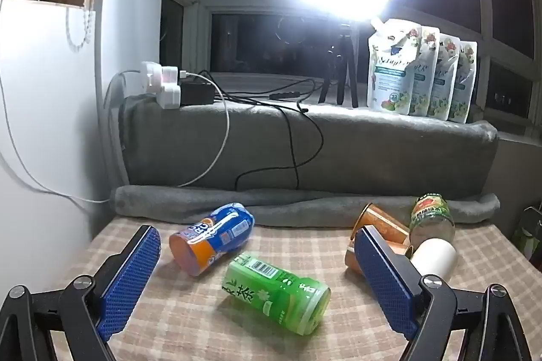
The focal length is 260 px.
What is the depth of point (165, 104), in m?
0.419
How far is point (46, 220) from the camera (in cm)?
30.2
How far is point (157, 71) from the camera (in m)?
0.407
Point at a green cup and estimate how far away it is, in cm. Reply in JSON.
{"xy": [277, 291], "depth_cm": 25.0}
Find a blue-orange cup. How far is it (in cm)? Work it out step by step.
Position in the image: (211, 238)
Endpoints: (202, 219), (223, 254)
Size in pixels = √((223 - 202)² + (254 - 219)²) = 41 px
Actual size ≈ 5.6 cm
Distance from the camera = focal length × actual size / size in pixels = 260 × 5.6 / 41 = 35.5 cm
